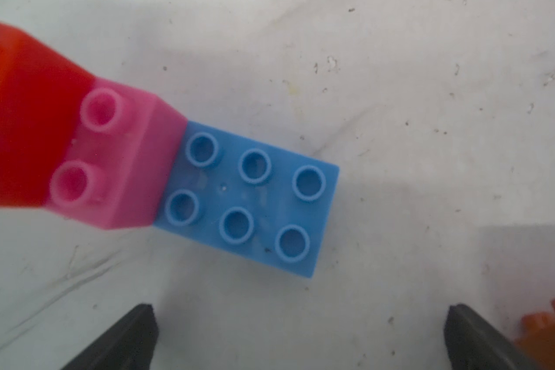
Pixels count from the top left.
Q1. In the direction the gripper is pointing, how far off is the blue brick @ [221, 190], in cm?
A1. 1.0 cm.

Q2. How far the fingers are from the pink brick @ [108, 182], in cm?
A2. 6.9 cm.

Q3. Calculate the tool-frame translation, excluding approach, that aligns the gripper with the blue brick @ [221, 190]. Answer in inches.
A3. Left by 0.9 in; up by 1.6 in.

